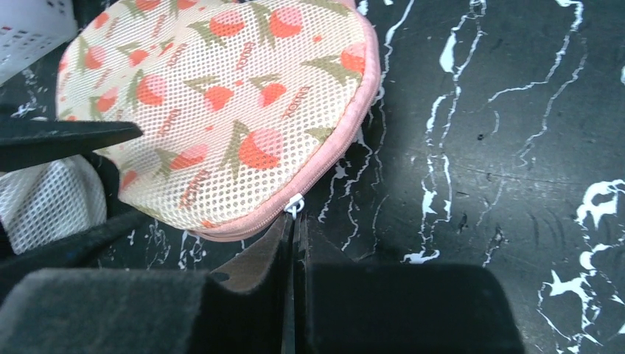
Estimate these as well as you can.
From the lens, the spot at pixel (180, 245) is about 290 millimeters away.
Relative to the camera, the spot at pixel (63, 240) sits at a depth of 134 millimeters.
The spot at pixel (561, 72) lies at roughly 189 millimeters from the camera.
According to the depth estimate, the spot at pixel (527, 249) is 190 millimeters from the camera.
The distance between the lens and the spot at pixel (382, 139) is 227 millimeters.
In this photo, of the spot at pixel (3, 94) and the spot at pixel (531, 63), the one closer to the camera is the spot at pixel (531, 63).
